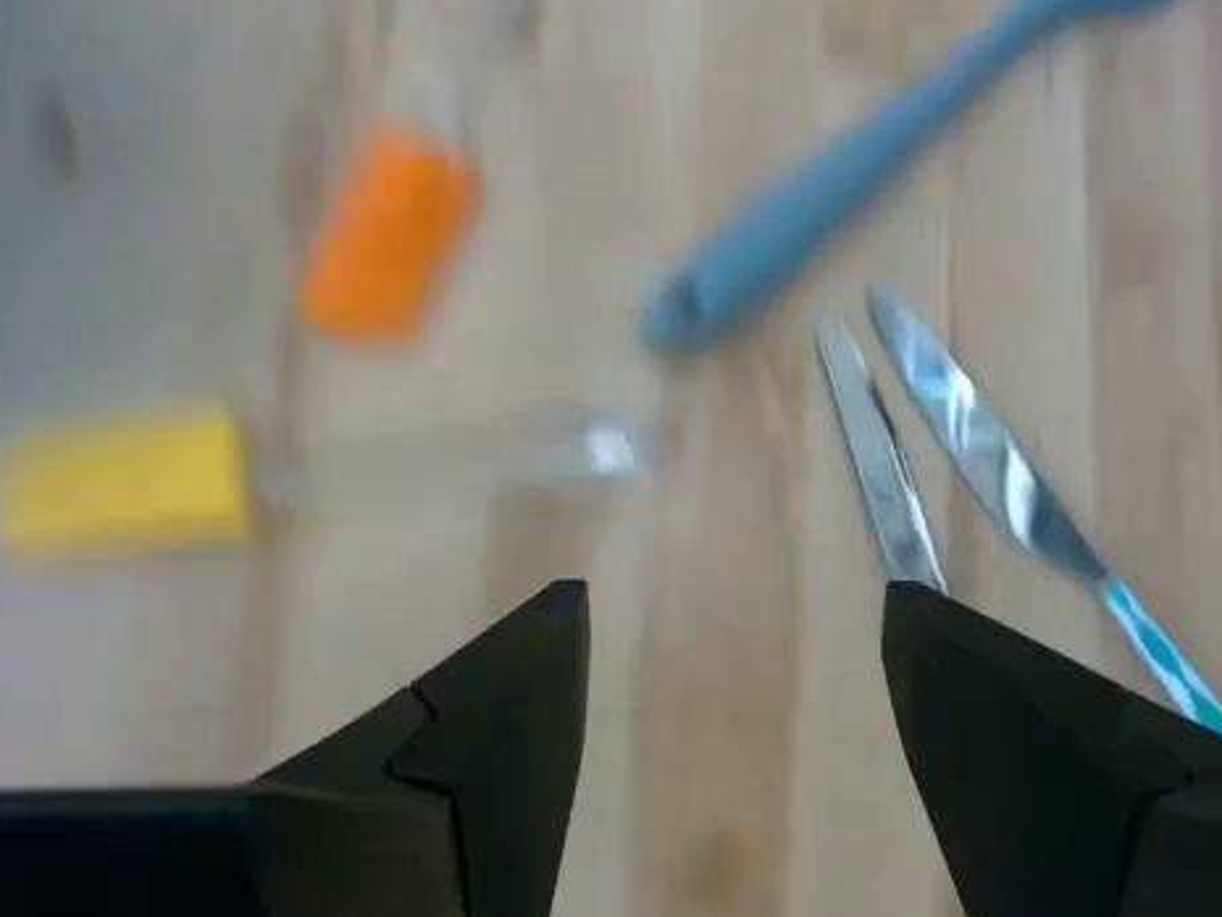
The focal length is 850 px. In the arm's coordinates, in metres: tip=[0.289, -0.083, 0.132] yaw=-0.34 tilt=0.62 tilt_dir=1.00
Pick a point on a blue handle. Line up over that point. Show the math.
Blue handle: pixel (716, 292)
Going straight down, the gripper lands at: (628, 654)
Gap right in the image ≈ 0.021 m
Gap up in the image ≈ 0.097 m
Image right, in the arm's axes = (cos(yaw), sin(yaw)) = (cos(-0.34), sin(-0.34)) = (0.943, -0.333)
Image up, in the arm's axes = (-sin(yaw), cos(yaw)) = (0.333, 0.943)
Move = gap right × image right + gap up × image up = 0.021 × (0.943, -0.333) + 0.097 × (0.333, 0.943) = (0.052, 0.084) m
Target = tip + move = (0.289, -0.083) + (0.052, 0.084) = (0.341, 0.001) m
Distance to move = √(0.052² + 0.084²) = 0.099 m
Lined up to begin with (within 0.02 m)? 0.099 ≥ 0.02, so no
